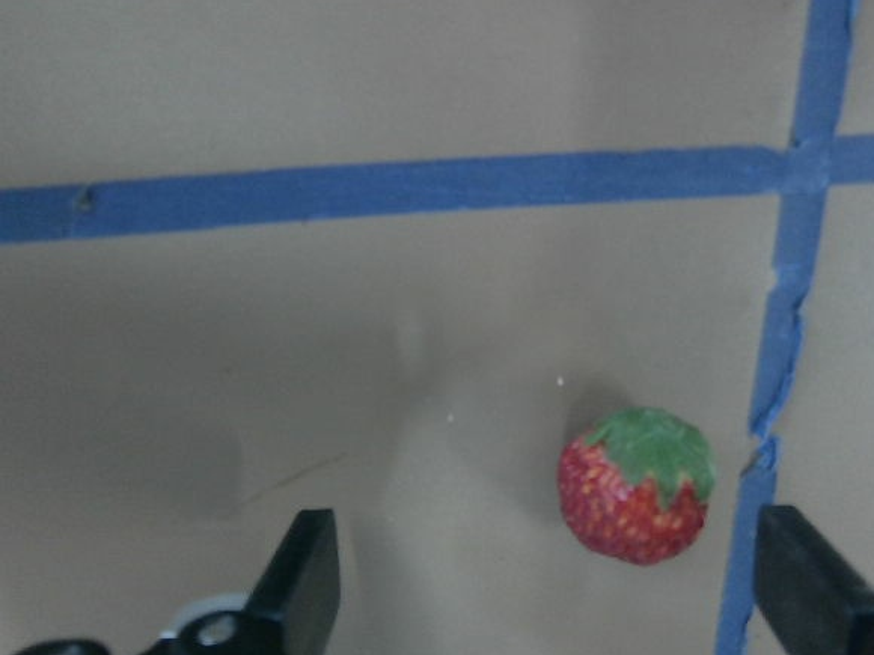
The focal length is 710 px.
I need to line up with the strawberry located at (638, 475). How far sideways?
right 1.9 cm
